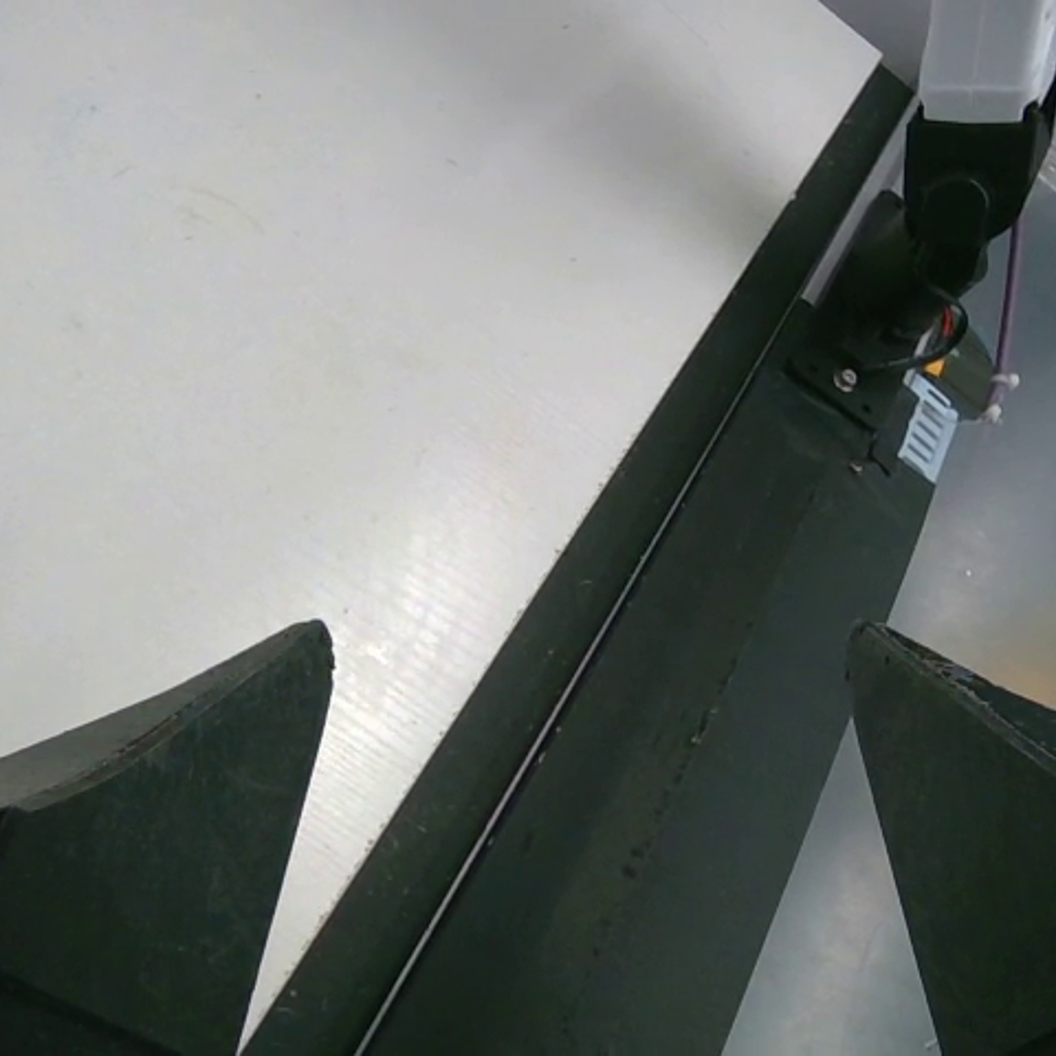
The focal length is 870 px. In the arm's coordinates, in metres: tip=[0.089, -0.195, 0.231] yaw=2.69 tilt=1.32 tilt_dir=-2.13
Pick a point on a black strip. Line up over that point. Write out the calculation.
Black strip: pixel (324, 1010)
Spot straight below the gripper: (372, 793)
Error right in the picture ≈ -0.009 m
Error up in the picture ≈ -0.077 m
Picture right, in the arm's axes = (cos(yaw), sin(yaw)) = (cos(2.69), sin(2.69)) = (-0.900, 0.436)
Picture up, in the arm's axes = (-sin(yaw), cos(yaw)) = (-0.436, -0.900)
Move = error right × picture right + error up × picture up = -0.009 × (-0.900, 0.436) + (-0.077) × (-0.436, -0.900) = (0.042, 0.065) m
Target = tip + move = (0.089, -0.195) + (0.042, 0.065) = (0.131, -0.130) m
Distance to move = √(0.042² + 0.065²) = 0.077 m
Already lined up (within 0.02 m)? 0.077 ≥ 0.02, so no
